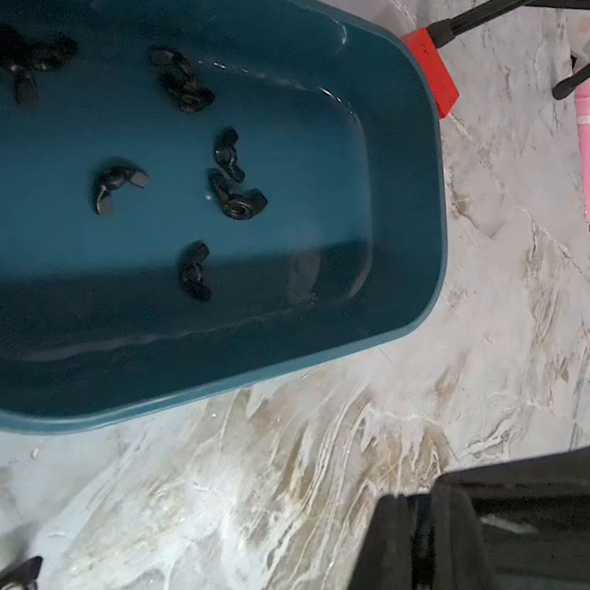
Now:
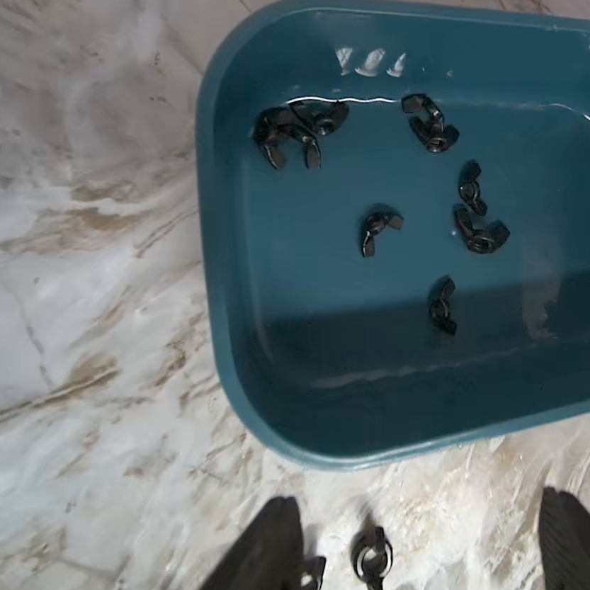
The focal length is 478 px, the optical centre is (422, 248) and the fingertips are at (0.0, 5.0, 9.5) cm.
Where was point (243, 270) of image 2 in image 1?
out of view
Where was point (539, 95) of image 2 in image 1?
[298, 74]
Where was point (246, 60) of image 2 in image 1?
out of view
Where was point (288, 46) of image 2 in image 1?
out of view
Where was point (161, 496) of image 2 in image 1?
out of view
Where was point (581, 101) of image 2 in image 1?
[337, 87]
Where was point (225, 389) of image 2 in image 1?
out of view
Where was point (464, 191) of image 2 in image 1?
[220, 156]
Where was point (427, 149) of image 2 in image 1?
[178, 106]
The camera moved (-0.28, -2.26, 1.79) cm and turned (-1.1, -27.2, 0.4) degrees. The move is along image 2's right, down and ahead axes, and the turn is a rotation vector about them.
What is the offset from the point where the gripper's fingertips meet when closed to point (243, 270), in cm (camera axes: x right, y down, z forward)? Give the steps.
Same point in image 1: out of view, so can't triangulate
Estimated depth ~ 21.5 cm
Right of the camera = (x - centre x) * depth / focal length = (243 - 422) * 21.5 / 478 = -8.1 cm
Down from the camera = (y - centre y) * depth / focal length = (270 - 248) * 21.5 / 478 = 1.0 cm
Offset = (right, down, depth) - fingertips = (-8.1, 1.0, 21.5) - (0.0, 5.0, 9.5) = (-8.1, -4.0, 12.0) cm
Between the fingers? no
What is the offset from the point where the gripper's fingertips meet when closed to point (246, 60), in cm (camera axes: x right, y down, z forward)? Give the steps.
Same point in image 1: out of view, so can't triangulate
Estimated depth ~ 17.6 cm
Right of the camera ~ -6.5 cm
Down from the camera ~ -6.5 cm
Offset = (right, down, depth) - fingertips = (-6.5, -6.5, 17.6) - (0.0, 5.0, 9.5) = (-6.5, -11.5, 8.1) cm
Between the fingers? no
